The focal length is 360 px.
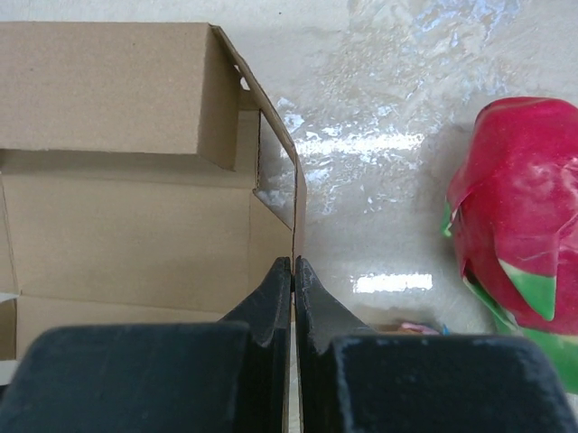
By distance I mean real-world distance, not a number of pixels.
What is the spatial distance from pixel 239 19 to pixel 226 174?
10.3cm

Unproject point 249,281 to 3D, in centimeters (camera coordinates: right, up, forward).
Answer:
(-3.2, -4.1, 24.2)

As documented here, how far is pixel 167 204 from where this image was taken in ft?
0.772

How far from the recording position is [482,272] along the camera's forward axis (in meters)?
0.190

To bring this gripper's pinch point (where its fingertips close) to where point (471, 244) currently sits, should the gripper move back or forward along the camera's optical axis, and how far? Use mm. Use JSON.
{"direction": "forward", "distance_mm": 40}

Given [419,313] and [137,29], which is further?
[419,313]

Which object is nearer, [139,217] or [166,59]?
[166,59]

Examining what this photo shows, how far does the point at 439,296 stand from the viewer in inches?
9.66

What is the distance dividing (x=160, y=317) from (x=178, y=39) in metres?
0.186

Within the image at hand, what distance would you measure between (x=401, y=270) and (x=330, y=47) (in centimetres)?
15.7

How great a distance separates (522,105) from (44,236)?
297 millimetres

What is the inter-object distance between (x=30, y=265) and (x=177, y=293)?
103 mm

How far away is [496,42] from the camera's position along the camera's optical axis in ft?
0.746

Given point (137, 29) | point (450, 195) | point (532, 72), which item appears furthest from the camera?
point (532, 72)

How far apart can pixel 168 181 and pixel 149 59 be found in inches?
4.50

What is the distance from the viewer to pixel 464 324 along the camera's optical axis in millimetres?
247

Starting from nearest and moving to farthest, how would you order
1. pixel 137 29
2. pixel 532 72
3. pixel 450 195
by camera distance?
1. pixel 137 29
2. pixel 450 195
3. pixel 532 72

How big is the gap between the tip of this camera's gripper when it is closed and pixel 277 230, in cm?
8.9

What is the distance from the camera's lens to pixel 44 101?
0.419 ft

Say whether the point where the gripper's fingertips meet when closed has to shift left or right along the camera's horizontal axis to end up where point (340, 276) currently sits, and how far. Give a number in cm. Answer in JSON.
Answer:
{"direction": "right", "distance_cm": 3.2}

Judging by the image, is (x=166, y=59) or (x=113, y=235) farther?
(x=113, y=235)

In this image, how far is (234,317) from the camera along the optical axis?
0.084 meters

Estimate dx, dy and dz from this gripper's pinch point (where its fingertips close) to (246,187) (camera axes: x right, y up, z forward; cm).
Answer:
(-3.1, 4.1, 8.3)

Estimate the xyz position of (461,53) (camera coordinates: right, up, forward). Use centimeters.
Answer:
(10.8, 11.0, 22.9)

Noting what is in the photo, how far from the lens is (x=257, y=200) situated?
0.234 meters

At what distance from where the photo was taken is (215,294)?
24.4 centimetres

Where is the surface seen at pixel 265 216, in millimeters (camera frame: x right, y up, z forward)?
(-20, 4, 235)
